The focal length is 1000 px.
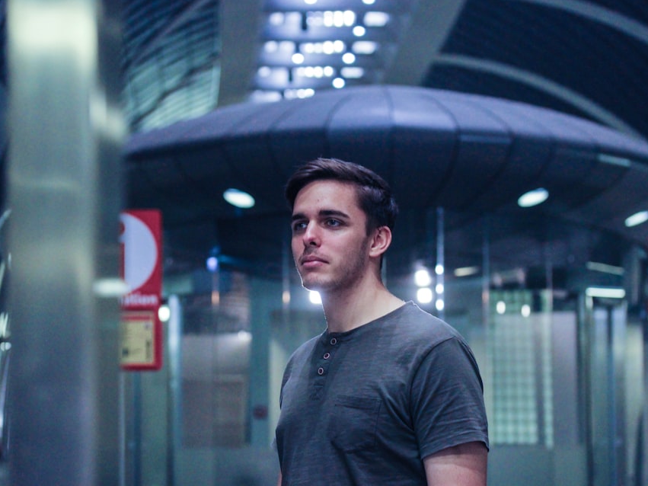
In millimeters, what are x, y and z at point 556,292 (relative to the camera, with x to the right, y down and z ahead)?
(2772, 595, 11879)

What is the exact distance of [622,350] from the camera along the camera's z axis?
485 inches

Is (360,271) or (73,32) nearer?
(73,32)

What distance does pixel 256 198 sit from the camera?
11.0 metres

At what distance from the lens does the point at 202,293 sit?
11.7 meters

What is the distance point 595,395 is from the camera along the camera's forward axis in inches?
465

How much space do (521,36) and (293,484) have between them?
33113 millimetres

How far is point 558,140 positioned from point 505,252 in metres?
1.72

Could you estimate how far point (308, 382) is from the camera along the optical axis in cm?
232

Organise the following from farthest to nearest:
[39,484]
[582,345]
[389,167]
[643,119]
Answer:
[643,119]
[582,345]
[389,167]
[39,484]

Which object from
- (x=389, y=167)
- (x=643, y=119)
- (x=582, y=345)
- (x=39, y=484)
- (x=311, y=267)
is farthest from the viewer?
(x=643, y=119)

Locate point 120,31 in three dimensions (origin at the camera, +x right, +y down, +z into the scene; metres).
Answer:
(-0.28, -0.29, 1.38)

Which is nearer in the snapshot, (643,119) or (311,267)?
(311,267)

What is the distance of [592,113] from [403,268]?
1017 inches

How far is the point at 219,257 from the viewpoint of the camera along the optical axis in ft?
38.1

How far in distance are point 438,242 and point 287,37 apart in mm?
24169

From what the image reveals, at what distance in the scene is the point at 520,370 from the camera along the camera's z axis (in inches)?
455

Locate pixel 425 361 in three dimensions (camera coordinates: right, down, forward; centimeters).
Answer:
(22, 25, 213)

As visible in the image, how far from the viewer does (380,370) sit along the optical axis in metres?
2.18

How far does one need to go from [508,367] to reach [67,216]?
1062cm

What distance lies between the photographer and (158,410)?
11728mm

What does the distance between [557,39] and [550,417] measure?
22674mm
